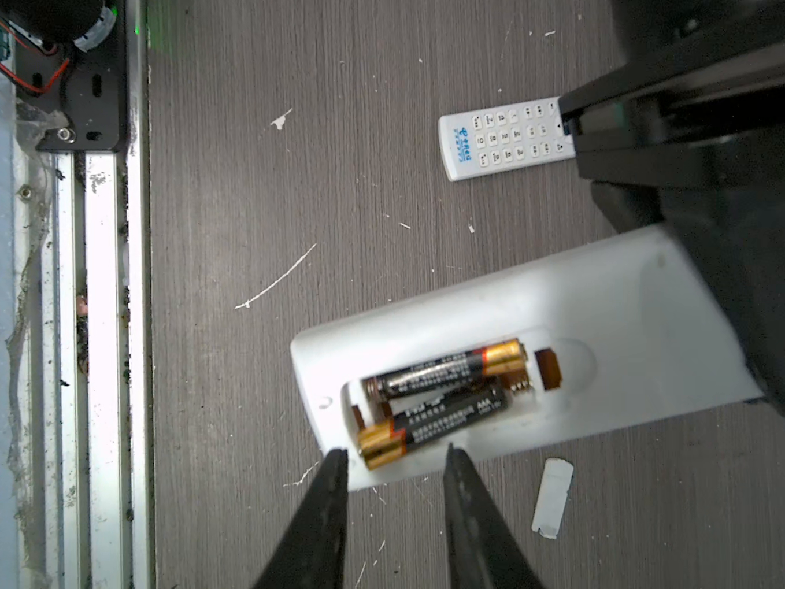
Measuring distance in pixels from the image's bottom edge, which of the batteries at (443, 415) or the white remote control at (621, 303) is closer? The batteries
Would panning the wrist camera slightly right bring the white remote control at (621, 303) nearer the image centre? Yes
Which half of the frame is the worse place to drop a tool that must not touch the white remote control at (621, 303), right or left? Right
If this image were a map with north pointing up, which of the batteries at (443, 415) or the white remote control at (621, 303) would lie further north? The white remote control
